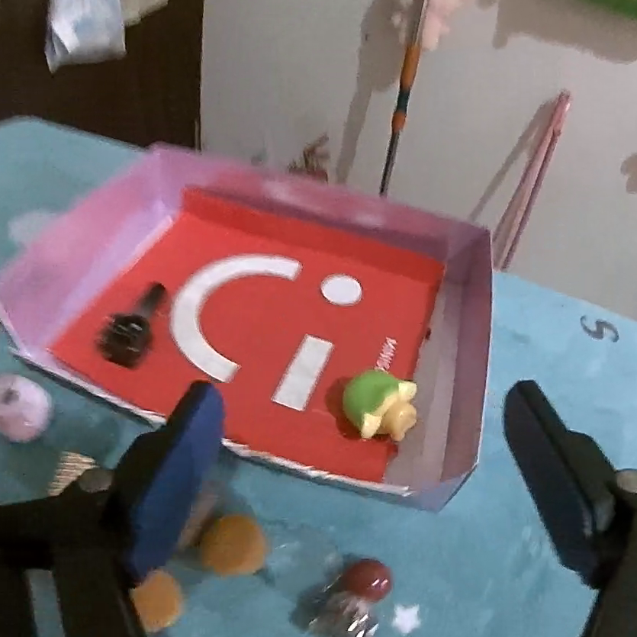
Q1. Quick check: width of the green toy near (375, 398)?
A1. 43 mm

Q2. Tell me the distance between the camera and the pink brush near (515, 216).
A2. 1259 mm

